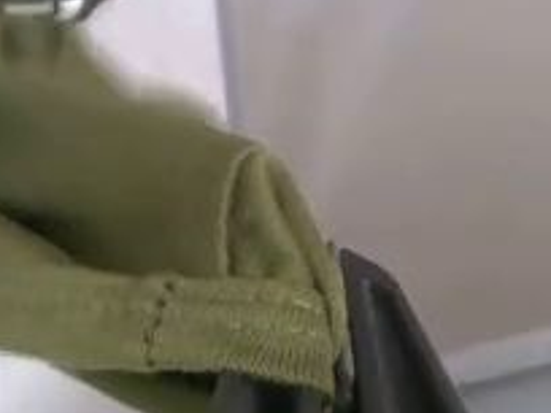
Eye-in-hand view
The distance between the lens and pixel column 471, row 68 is 112.5cm.
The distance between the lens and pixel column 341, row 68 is 125.6cm.
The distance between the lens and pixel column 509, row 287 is 101.6cm.
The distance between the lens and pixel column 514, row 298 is 100.8cm.
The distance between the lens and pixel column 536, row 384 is 98.1cm.
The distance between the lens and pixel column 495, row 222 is 104.7cm.
